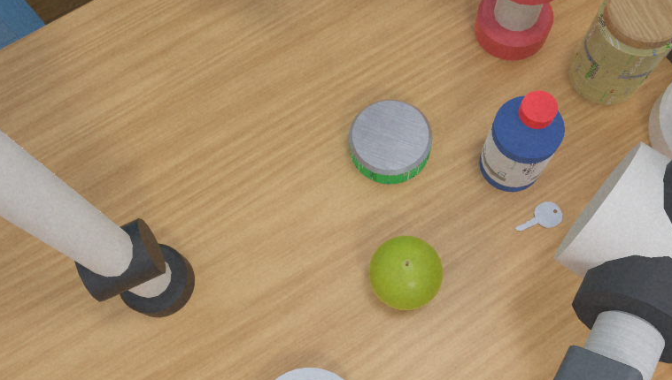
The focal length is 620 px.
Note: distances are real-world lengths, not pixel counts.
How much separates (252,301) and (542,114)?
32.3cm

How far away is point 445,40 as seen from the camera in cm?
70.1

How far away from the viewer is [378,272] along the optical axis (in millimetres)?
562

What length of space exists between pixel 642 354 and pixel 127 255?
1.233 ft

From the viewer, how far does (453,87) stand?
0.680 m

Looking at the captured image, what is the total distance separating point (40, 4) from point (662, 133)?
59.18 inches

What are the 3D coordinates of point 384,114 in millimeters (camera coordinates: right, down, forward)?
(50, -77, 636)

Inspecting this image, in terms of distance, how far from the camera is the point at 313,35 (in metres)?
0.714

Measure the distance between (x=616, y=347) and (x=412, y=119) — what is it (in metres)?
0.311

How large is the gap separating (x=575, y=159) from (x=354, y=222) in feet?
0.780

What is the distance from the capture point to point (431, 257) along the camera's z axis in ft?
1.843

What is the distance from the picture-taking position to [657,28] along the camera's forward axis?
1.808ft

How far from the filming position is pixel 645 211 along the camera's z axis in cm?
40.2

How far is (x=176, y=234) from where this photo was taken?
0.644m

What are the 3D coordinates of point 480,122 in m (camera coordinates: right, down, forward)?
(0.154, -0.072, 0.664)

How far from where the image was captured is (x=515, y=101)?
560mm

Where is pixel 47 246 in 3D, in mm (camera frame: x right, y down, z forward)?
(-301, 59, 650)
